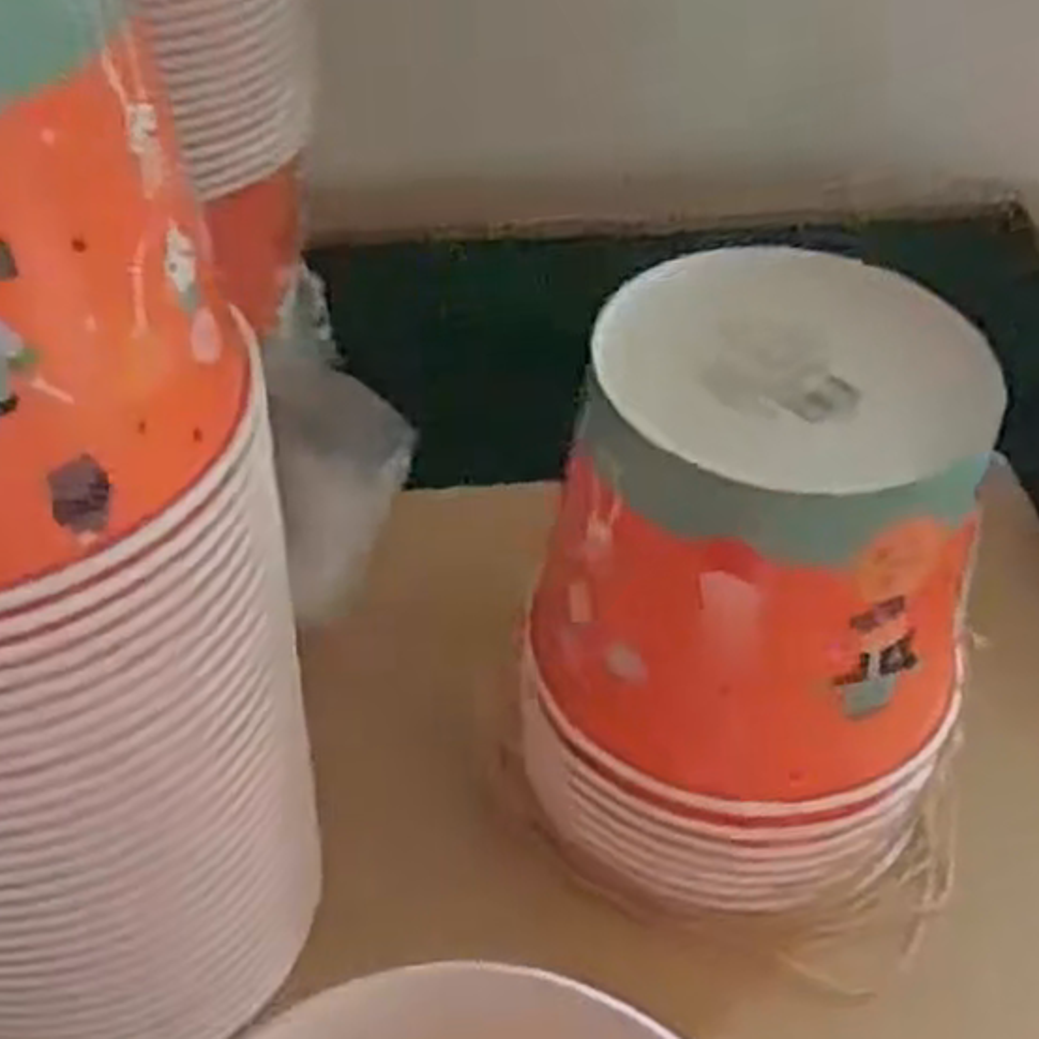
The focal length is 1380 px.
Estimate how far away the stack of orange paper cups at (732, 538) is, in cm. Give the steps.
Edge pixels: (838, 255), (686, 907)
True span ~ 23.4 cm
Apparent span = sqrt((838 - 686)**2 + (907 - 255)**2) = 669 px
Distance from the camera = focal length * true span / apparent span = 1380 * 23.4 / 669 = 48.3 cm
